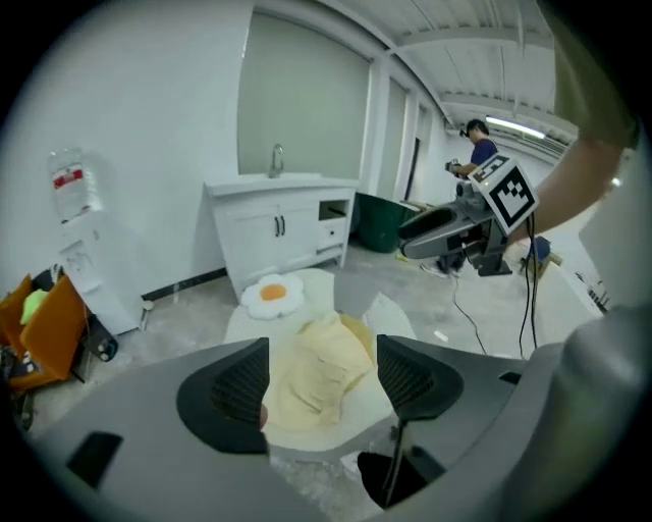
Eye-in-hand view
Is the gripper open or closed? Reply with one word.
Open
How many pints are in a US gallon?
8 pints
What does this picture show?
A gripper is held over a pale table with crumpled yellow cloth on it, in a white room with a sink cabinet, a water dispenser, an orange chair and a person in the background.
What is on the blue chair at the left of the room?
The chair is orange, not blue; something light green is on it.
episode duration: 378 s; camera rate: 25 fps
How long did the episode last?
The episode lasted 378 s.
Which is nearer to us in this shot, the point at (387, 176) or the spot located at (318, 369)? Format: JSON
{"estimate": "spot located at (318, 369)"}
